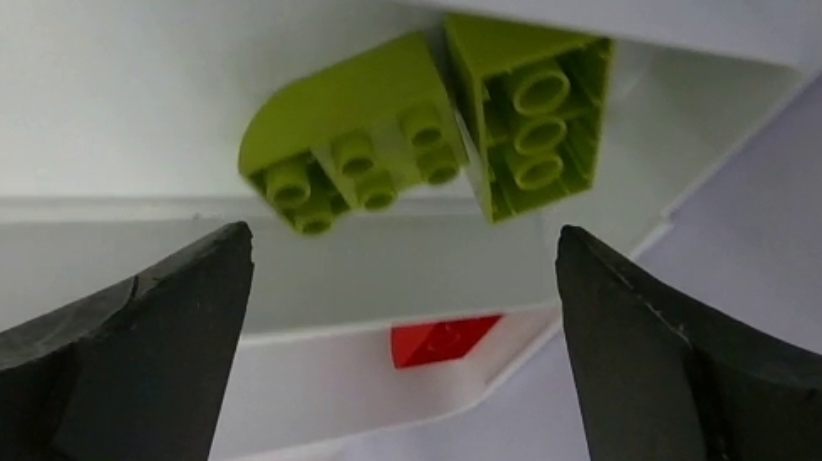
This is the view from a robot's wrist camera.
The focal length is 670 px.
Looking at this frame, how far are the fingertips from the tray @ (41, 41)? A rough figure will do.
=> 8 cm
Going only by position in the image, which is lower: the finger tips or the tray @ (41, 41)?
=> the finger tips
